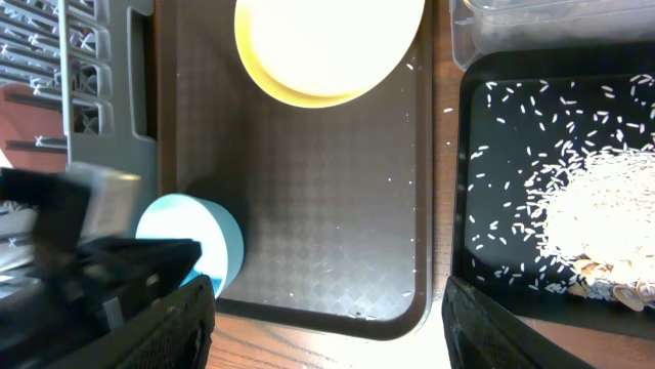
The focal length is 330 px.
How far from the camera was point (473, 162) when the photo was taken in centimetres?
27.6

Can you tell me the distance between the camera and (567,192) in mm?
251

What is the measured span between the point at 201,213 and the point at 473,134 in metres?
0.267

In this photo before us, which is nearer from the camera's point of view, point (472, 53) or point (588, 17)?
point (588, 17)

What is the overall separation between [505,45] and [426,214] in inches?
5.78

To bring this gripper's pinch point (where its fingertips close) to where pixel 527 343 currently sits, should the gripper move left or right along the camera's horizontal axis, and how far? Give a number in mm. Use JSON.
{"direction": "right", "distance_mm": 37}

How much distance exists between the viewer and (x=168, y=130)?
1.277 feet

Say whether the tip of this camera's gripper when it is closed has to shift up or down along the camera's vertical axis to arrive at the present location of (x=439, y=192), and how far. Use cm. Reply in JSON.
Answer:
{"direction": "up", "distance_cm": 2.7}

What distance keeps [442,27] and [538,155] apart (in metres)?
0.132

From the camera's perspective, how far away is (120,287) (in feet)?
0.656

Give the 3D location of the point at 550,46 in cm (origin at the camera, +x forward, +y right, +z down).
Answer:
(24.3, 16.7, -10.1)

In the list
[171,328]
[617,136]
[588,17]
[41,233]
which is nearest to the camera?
[171,328]

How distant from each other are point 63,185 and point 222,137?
0.186 m

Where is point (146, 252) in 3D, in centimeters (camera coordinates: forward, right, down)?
(23.9, -12.8, 5.0)

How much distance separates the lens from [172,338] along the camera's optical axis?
8.0 cm

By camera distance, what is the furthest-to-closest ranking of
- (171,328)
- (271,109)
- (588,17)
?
1. (271,109)
2. (588,17)
3. (171,328)

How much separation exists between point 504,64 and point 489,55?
0.013 meters

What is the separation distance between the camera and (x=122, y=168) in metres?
0.357

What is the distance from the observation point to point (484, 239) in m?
0.273

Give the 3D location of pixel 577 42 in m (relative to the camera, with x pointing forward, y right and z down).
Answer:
(0.230, 0.177, -0.098)

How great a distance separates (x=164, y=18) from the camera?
390 millimetres

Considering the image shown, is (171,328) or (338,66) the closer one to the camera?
(171,328)

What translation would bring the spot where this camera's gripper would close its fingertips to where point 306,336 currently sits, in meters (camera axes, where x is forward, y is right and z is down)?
(0.242, -0.018, 0.121)

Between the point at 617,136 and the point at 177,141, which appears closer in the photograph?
the point at 617,136

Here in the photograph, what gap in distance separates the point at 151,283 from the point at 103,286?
0.036m

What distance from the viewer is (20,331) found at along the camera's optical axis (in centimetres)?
17.4

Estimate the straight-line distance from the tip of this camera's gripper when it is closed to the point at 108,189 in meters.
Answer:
0.176
